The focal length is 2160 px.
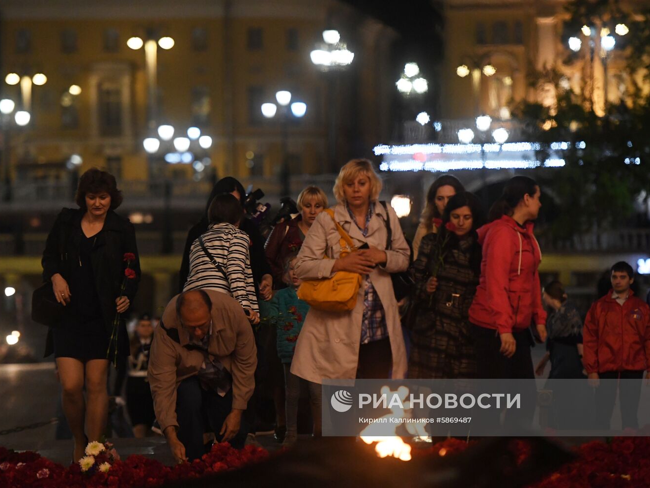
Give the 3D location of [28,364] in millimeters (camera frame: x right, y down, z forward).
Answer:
(-6013, 2434, 43772)

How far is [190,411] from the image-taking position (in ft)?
41.9

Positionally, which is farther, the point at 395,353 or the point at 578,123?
the point at 578,123

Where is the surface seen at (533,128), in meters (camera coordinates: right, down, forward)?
(5.76, -3.19, 59.66)

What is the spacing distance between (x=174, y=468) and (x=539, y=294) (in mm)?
3610

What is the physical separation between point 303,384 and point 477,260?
119 inches

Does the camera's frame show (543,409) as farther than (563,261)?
No

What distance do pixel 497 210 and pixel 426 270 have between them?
661 millimetres

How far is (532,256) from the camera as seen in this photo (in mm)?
14049

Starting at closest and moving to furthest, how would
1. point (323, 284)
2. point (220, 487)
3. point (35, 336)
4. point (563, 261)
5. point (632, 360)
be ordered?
point (220, 487), point (323, 284), point (632, 360), point (35, 336), point (563, 261)

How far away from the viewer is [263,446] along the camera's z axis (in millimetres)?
15749

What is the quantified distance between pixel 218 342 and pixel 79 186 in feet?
6.37

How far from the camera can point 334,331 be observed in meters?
13.1

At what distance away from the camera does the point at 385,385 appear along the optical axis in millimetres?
13641

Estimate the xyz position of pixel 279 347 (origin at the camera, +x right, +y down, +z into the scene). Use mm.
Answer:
(-344, 787, 16437)

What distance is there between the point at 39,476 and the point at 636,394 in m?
6.08

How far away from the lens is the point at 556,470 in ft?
24.5

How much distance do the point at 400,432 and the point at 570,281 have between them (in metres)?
62.0

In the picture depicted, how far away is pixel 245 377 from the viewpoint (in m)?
12.9

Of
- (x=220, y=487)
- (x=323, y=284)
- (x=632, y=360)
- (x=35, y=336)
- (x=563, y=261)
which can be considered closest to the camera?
(x=220, y=487)

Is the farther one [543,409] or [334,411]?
[543,409]

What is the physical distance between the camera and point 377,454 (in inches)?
265

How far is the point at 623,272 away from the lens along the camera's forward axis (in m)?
16.7
